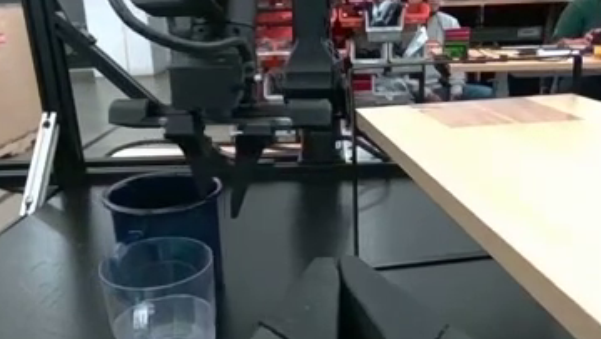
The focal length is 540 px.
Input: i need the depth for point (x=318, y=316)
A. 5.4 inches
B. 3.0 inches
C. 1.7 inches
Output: B
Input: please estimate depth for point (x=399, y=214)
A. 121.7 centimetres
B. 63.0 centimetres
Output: B
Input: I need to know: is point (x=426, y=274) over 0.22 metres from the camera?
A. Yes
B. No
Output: A
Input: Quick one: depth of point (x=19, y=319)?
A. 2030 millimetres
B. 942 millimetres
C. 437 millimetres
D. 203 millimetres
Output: C
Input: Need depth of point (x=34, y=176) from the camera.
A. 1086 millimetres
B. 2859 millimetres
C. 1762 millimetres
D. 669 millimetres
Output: D
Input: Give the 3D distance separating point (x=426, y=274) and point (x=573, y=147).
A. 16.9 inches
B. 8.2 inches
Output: B
